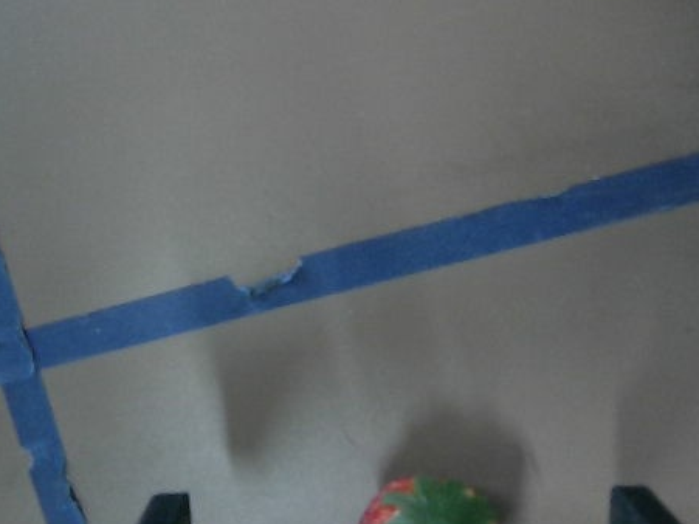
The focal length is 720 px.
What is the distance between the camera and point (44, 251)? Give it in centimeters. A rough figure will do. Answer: 16 centimeters
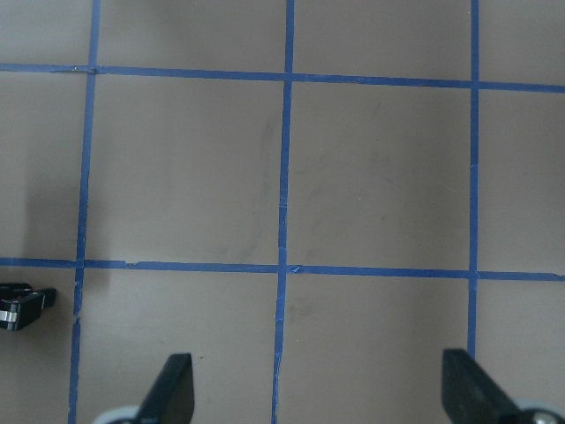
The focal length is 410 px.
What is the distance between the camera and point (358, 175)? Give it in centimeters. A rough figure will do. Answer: 51 centimeters
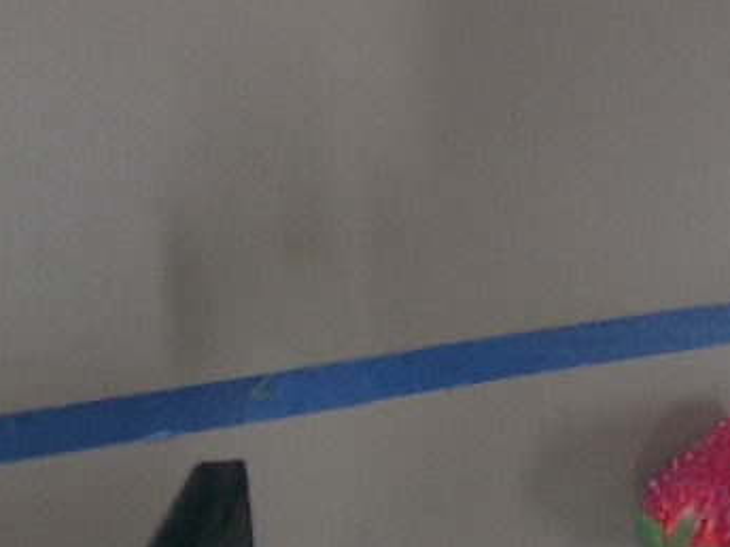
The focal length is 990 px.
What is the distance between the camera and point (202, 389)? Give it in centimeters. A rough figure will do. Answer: 20 centimeters
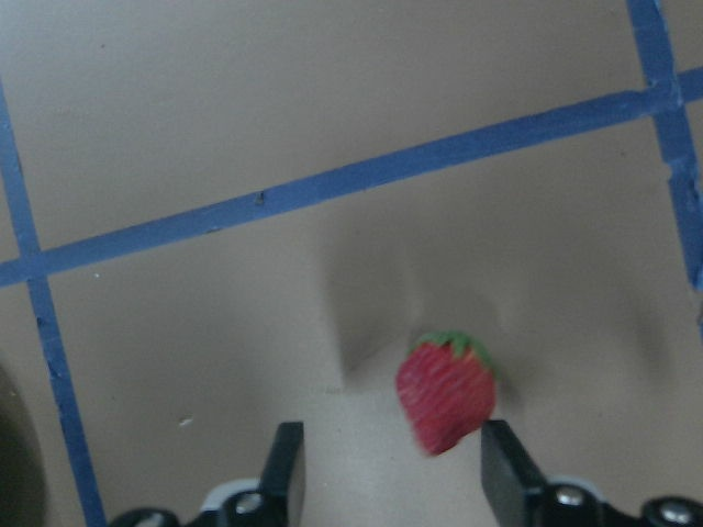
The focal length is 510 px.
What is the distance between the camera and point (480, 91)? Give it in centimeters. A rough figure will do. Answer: 17 centimeters
